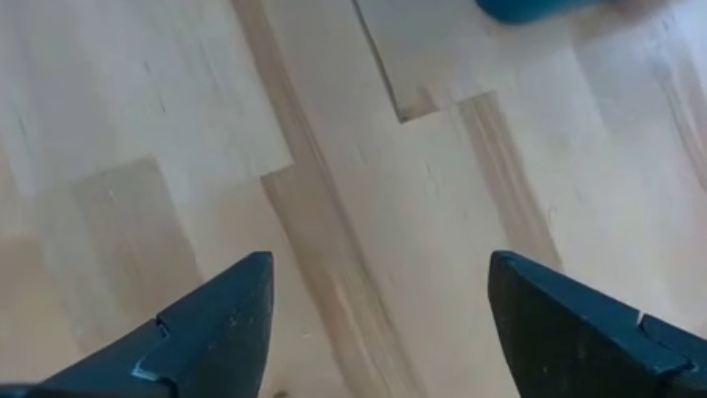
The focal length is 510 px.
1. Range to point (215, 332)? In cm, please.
7.2 centimetres.
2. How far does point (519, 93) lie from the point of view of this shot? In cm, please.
21.3 centimetres.
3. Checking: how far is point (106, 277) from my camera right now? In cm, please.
16.7 centimetres.
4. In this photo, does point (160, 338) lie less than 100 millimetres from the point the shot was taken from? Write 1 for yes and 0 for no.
1
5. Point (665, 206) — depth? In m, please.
0.227 metres.
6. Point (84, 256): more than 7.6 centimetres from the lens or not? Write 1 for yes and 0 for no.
1
